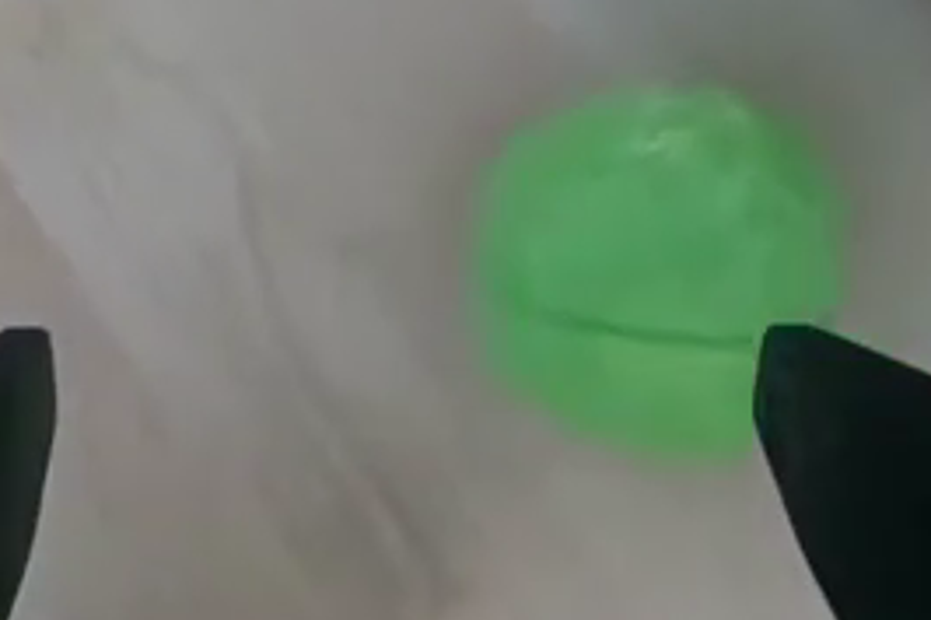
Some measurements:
By my estimate, the lime-green ball is 5.3 inches from the camera.
Width-wise, the lime-green ball comes in at 1.7 inches.
